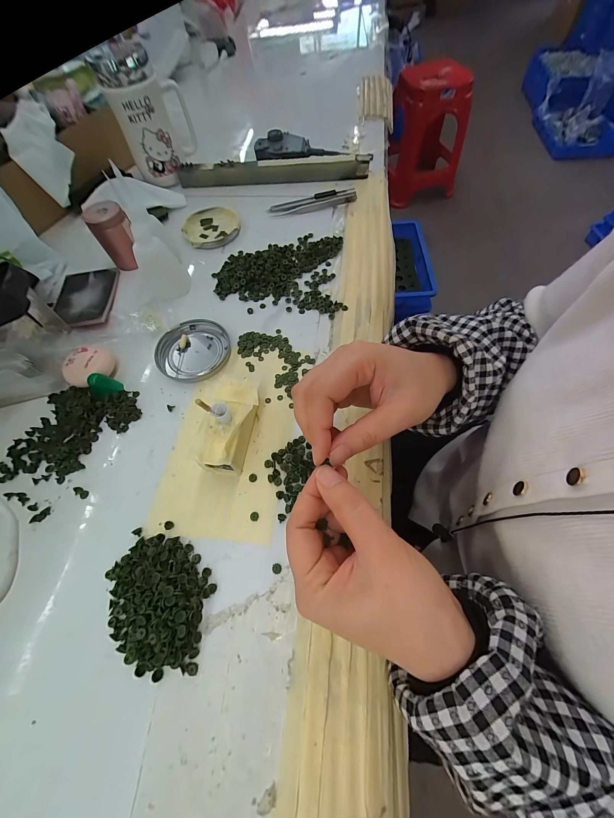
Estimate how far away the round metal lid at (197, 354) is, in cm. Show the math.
Endpoints: (154, 350), (231, 350)
Real size ≈ 8.3 cm
Size in pixels = 231 − 154 = 77 px
Focal length ≈ 290 px
Depth = focal length × real size ÷ size in pixels = 290 × 8.3 ÷ 77 = 31.3 cm
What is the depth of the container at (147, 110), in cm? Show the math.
Endpoints: (110, 39), (177, 183)
Real size ≈ 23.1 cm
Size in pixels = √((177 − 110)² + (183 − 39)²) = 159 px
Depth = focal length × real size ÷ size in pixels = 290 × 23.1 ÷ 159 = 42.1 cm
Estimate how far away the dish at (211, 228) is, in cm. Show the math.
Endpoints: (182, 228), (240, 228)
Real size ≈ 8.3 cm
Size in pixels = 240 − 182 = 58 px
Depth = focal length × real size ÷ size in pixels = 290 × 8.3 ÷ 58 = 41.5 cm
